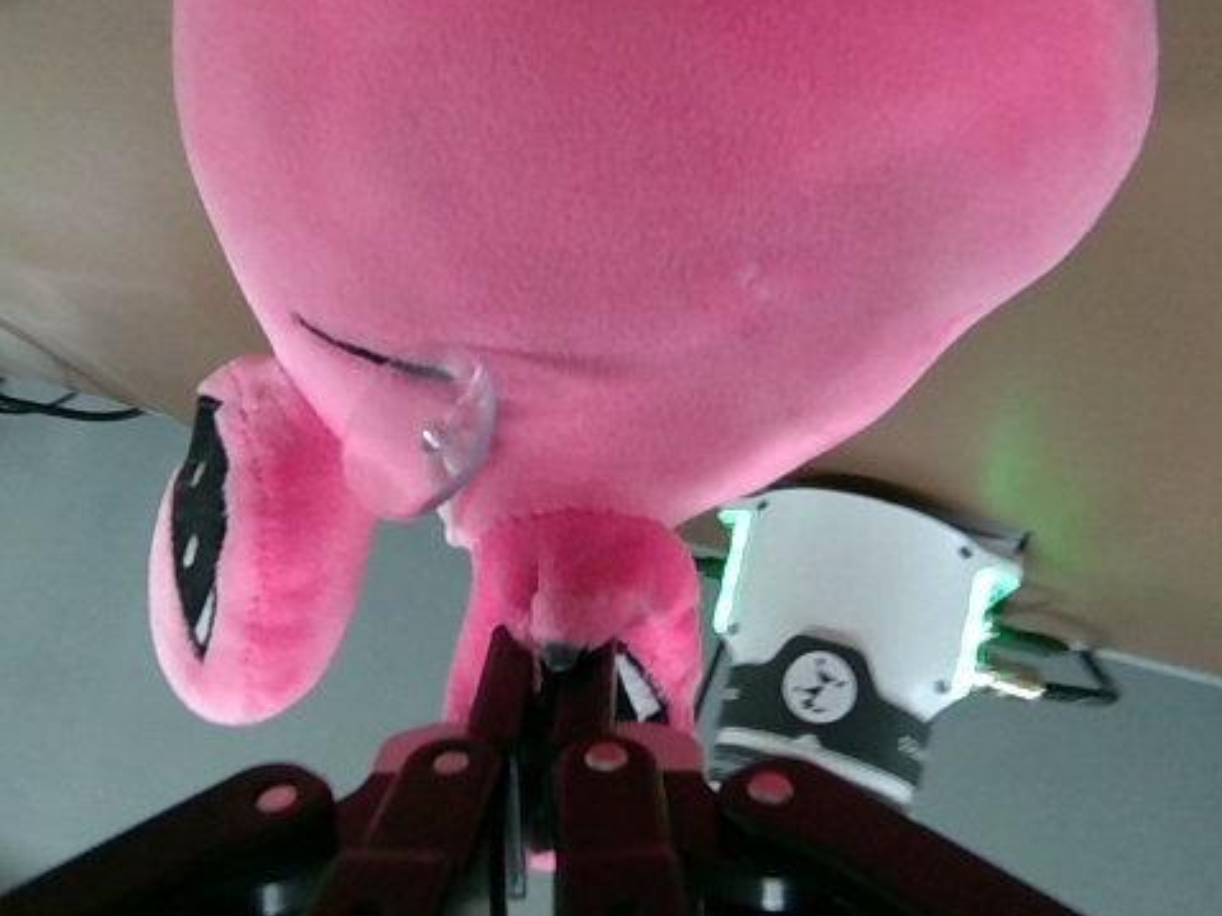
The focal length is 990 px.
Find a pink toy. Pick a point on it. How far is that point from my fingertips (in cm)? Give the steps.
Where the fingertips would meet: pixel (553, 677), depth ~ 16.4 cm
Pink toy: pixel (664, 136), depth ~ 13.9 cm
Forward = object depth - fingertip depth = 13.9 - 16.4 = -2.5 cm
Right of the fingertips ~ 1.7 cm
Down from the fingertips ~ -8.5 cm
Distance = sqrt(forward**2 + right**2 + down**2) = sqrt((-2.5)**2 + 1.7**2 + (-8.5)**2) = 9.0 cm
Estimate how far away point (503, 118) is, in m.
0.138
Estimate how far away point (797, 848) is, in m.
0.100
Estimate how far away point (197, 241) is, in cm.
57.5
